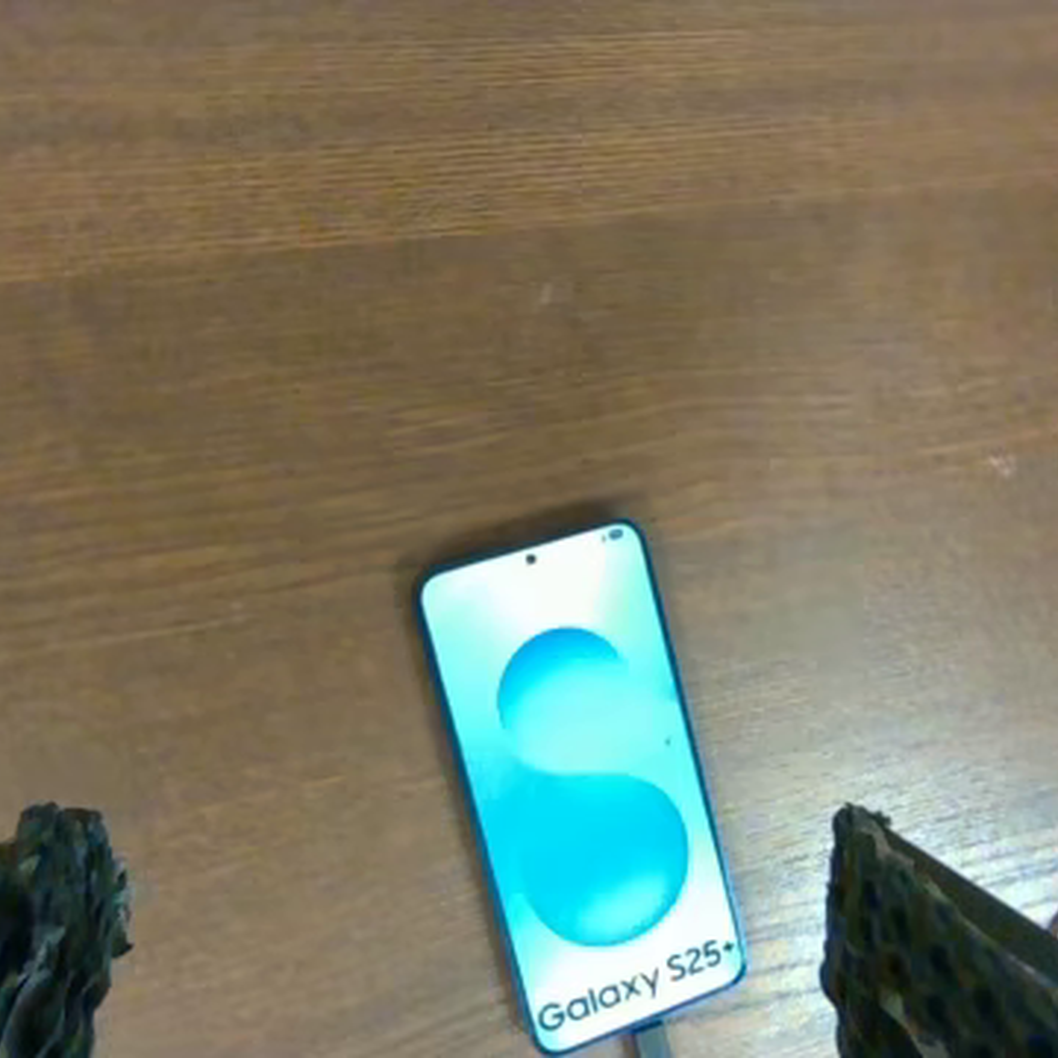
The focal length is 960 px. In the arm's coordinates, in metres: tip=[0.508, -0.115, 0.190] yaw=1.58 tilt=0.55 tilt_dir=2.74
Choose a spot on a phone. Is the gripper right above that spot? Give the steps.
Phone: pixel (542, 615)
Where the gripper would land: (328, 669)
Error right in the picture ≈ 0.064 m
Error up in the picture ≈ 0.017 m
Picture right, in the arm's axes = (cos(yaw), sin(yaw)) = (cos(1.58), sin(1.58)) = (-0.009, 1.000)
Picture up, in the arm's axes = (-sin(yaw), cos(yaw)) = (-1.000, -0.009)
Move = error right * picture right + error up * picture up = 0.064 * (-0.009, 1.000) + 0.017 * (-1.000, -0.009) = (-0.018, 0.064) m
New position = tip + move = (0.508, -0.115) + (-0.018, 0.064) = (0.490, -0.051) m
Length of the move = sqrt((-0.018)^2 + 0.064^2) = 0.066 m
Lined up (within 0.02 m)? 0.066 >= 0.02, so no
